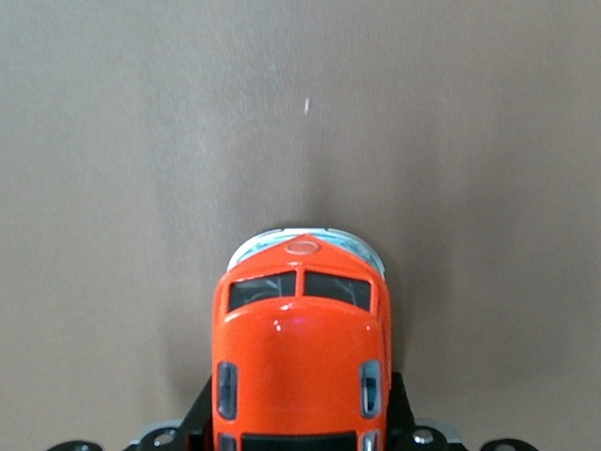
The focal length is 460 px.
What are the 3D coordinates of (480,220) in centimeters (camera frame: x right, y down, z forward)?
(6.2, -0.2, 15.3)

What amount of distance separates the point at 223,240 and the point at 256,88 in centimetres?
5.3

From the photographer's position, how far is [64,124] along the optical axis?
159 mm

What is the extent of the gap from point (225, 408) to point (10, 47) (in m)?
0.14

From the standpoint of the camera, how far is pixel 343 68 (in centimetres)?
15.1

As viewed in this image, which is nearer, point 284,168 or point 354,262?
point 354,262

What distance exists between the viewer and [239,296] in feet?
0.36

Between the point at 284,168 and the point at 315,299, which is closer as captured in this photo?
the point at 315,299

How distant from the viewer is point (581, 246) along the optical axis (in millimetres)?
152

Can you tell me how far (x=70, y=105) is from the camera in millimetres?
158

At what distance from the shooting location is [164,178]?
0.522 feet

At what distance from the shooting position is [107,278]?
0.16 metres

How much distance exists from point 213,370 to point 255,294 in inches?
0.80

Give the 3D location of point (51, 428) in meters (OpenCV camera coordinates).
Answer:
(-0.090, 0.074, 0.172)

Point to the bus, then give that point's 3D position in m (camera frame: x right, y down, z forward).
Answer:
(301,347), at (0.000, 0.027, 0.102)

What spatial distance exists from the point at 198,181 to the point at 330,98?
5.3 centimetres

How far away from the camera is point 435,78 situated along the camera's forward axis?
0.490ft

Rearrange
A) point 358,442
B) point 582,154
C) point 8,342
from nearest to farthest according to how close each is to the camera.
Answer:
point 358,442
point 582,154
point 8,342
